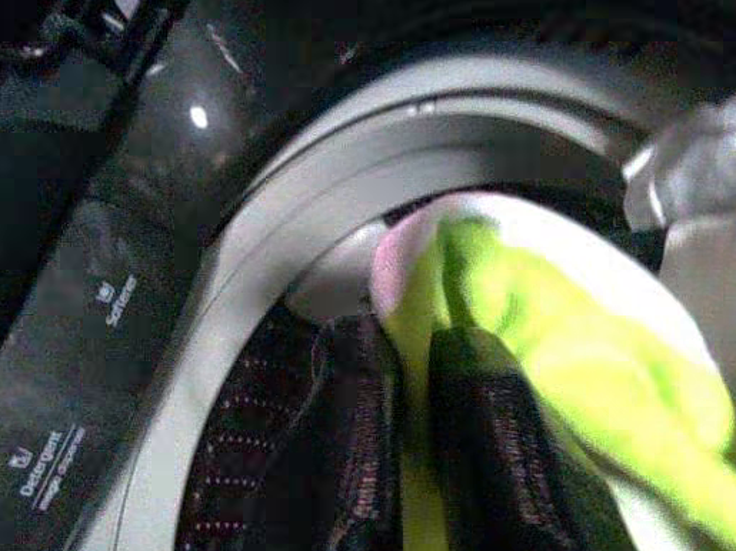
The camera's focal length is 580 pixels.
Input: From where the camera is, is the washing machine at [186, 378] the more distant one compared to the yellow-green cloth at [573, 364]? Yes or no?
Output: yes
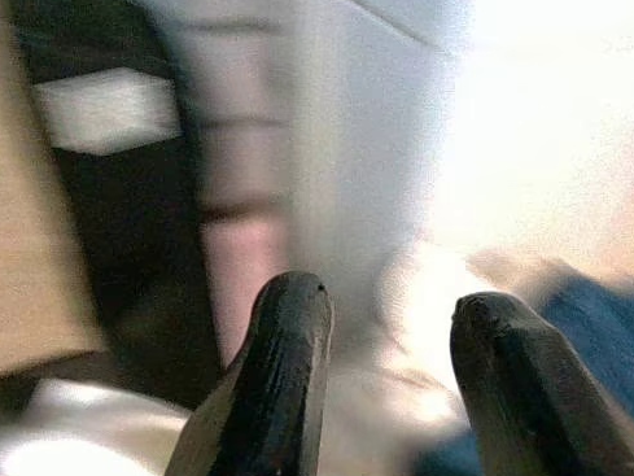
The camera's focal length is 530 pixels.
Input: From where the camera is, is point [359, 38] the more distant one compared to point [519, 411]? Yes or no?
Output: yes
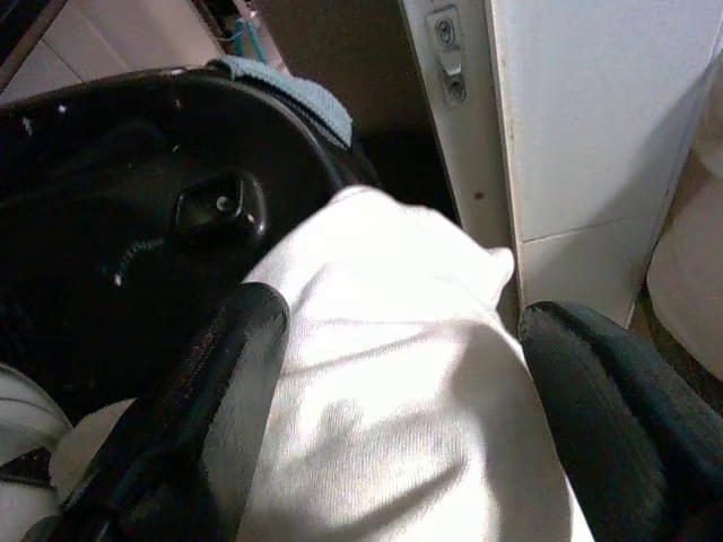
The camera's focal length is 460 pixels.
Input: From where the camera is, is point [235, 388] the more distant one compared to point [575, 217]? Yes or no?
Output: no
